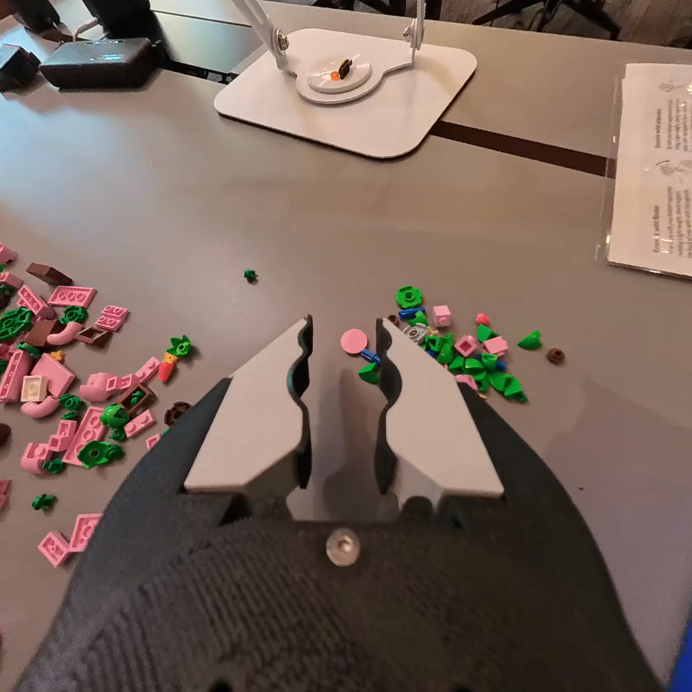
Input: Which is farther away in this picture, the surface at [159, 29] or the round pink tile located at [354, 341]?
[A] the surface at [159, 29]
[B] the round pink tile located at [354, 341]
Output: [A]
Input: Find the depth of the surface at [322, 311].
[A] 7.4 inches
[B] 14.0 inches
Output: [A]
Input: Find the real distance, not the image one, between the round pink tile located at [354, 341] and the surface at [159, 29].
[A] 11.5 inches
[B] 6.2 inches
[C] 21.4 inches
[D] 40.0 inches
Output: [C]
